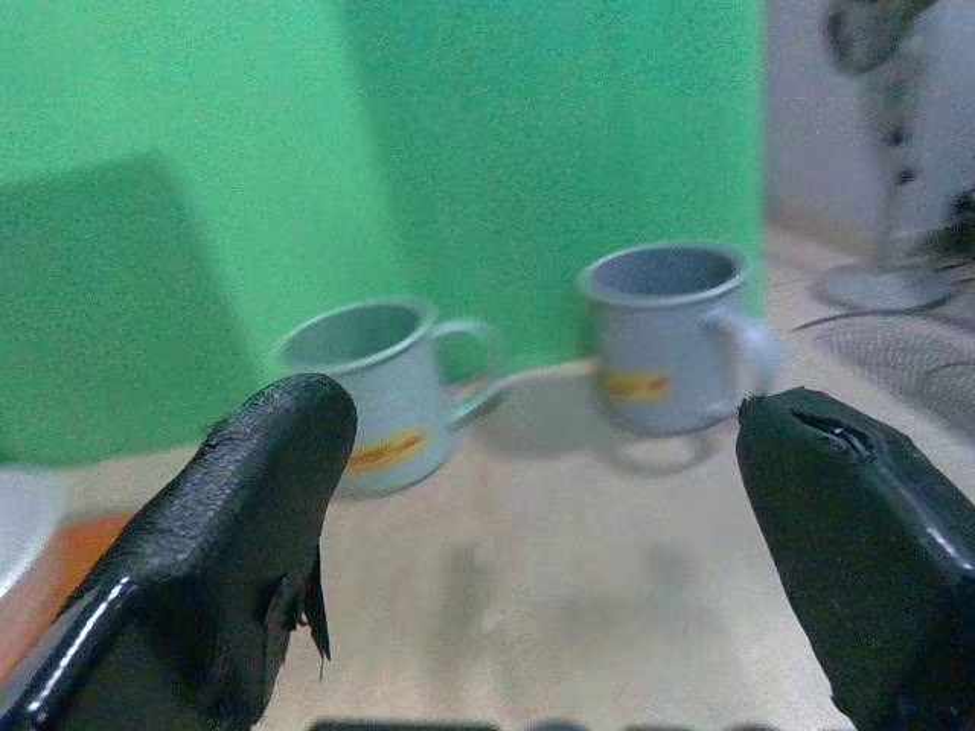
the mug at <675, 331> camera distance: 11.9 inches
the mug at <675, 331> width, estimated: 3.1 inches
